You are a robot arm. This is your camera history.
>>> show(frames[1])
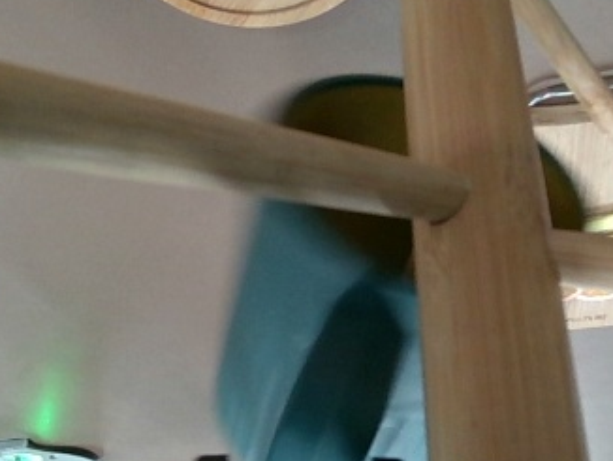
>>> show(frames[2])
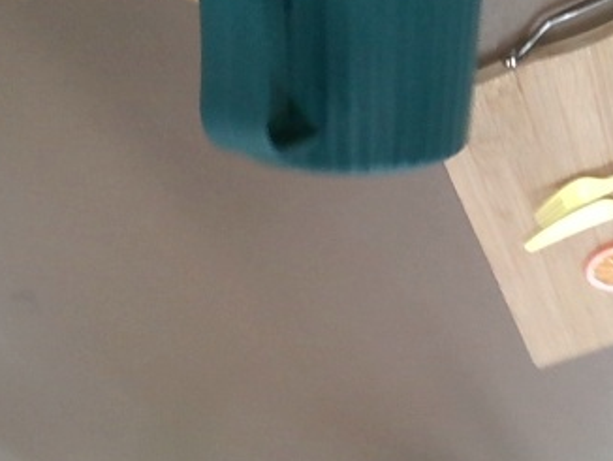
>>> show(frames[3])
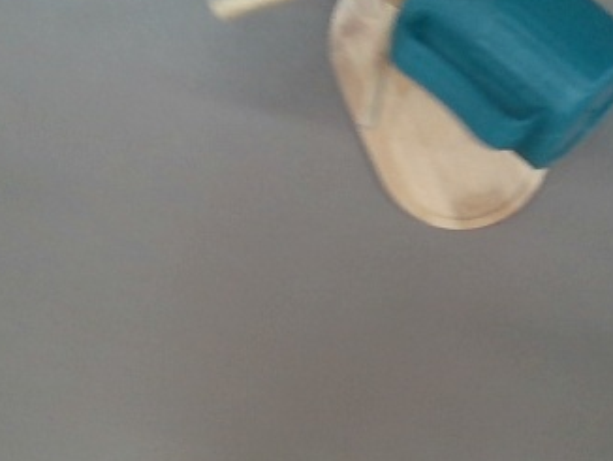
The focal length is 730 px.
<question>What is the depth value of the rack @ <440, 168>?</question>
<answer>57.3 cm</answer>
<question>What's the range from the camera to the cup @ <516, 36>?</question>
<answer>32.0 cm</answer>
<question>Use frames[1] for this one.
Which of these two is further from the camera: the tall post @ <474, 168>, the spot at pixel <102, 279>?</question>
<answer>the spot at pixel <102, 279></answer>
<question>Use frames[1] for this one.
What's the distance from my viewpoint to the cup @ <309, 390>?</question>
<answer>15.1 cm</answer>
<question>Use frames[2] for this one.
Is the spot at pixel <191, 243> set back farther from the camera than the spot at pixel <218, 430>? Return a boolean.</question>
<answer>false</answer>
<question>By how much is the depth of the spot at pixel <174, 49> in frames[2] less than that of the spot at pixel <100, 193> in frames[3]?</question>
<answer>15.4 cm</answer>
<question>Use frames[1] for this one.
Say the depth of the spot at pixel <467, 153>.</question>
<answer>12.6 cm</answer>
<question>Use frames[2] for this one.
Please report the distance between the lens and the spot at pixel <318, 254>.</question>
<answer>58.9 cm</answer>
